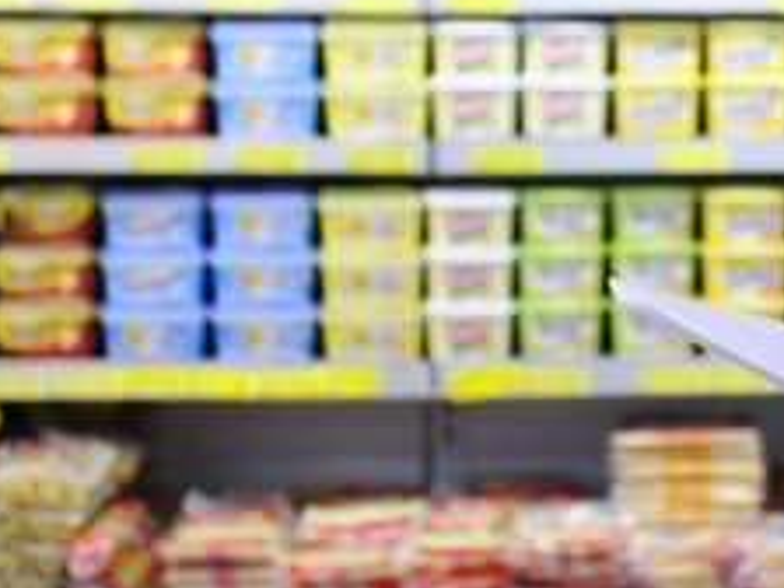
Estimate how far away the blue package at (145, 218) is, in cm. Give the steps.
Edges: (101, 217), (204, 218)
Physical size ~ 18.3 cm
Size in pixels = sqrt((204 - 101)**2 + (218 - 217)**2) = 103 px
Focal length ~ 1880 px
Distance = focal length * physical size / size in pixels = 1880 * 18.3 / 103 = 334.0 cm
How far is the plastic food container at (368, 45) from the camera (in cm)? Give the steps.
Edges: (321, 49), (428, 49)
Physical size ~ 18.6 cm
Size in pixels = 428 - 321 = 107 px
Distance = focal length * physical size / size in pixels = 1880 * 18.6 / 107 = 326.8 cm
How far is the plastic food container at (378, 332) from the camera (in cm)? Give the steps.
Edges: (320, 336), (423, 334)
Physical size ~ 17.9 cm
Size in pixels = sqrt((423 - 320)**2 + (336 - 334)**2) = 103 px
Distance = focal length * physical size / size in pixels = 1880 * 17.9 / 103 = 326.7 cm
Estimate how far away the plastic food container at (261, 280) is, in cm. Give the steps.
Edges: (210, 281), (315, 282)
Physical size ~ 18.5 cm
Size in pixels = sqrt((315 - 210)**2 + (282 - 281)**2) = 105 px
Distance = focal length * physical size / size in pixels = 1880 * 18.5 / 105 = 331.2 cm
